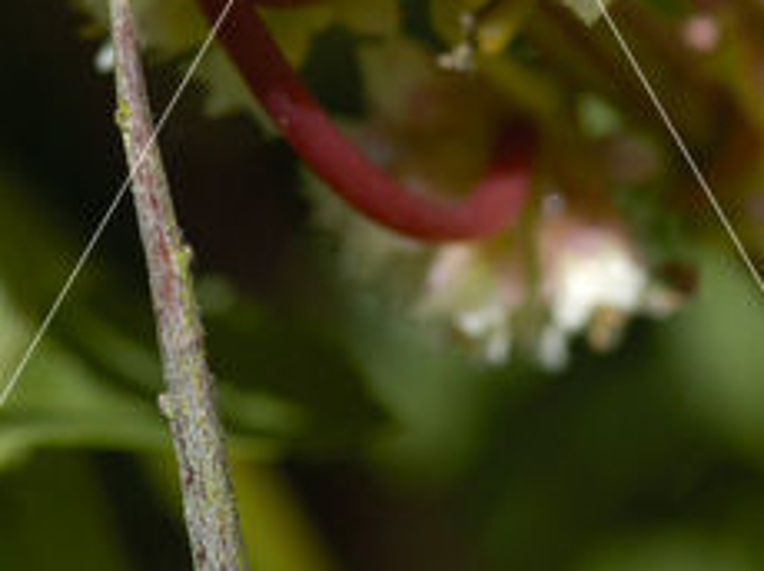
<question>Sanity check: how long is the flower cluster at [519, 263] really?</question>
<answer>approx. 15 millimetres</answer>
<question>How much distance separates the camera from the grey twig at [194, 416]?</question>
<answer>approx. 127 millimetres</answer>
